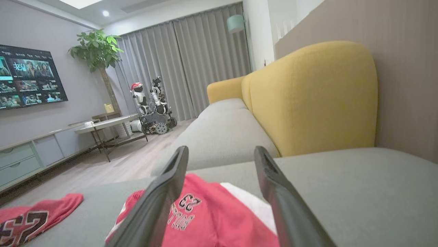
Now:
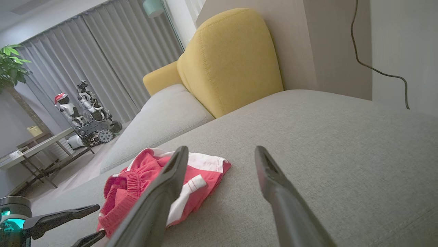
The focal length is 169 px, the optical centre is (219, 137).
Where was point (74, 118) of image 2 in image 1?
[141, 106]
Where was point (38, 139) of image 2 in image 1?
[109, 116]
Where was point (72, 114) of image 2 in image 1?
[140, 102]
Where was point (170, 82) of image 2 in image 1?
[231, 95]
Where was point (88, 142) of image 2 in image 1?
[146, 129]
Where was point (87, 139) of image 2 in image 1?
[146, 127]
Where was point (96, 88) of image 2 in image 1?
[166, 85]
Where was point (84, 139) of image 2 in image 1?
[144, 126]
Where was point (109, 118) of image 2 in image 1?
[169, 114]
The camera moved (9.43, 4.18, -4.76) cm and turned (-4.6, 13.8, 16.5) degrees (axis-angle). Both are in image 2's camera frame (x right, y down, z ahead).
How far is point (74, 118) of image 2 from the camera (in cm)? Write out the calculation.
Match in image 1: (141, 106)
Lens distortion: too large to triangulate
Estimated depth ≈ 302.1 cm
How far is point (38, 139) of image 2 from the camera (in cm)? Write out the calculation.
Match in image 1: (109, 116)
Lens distortion: too large to triangulate
Estimated depth ≈ 235.8 cm
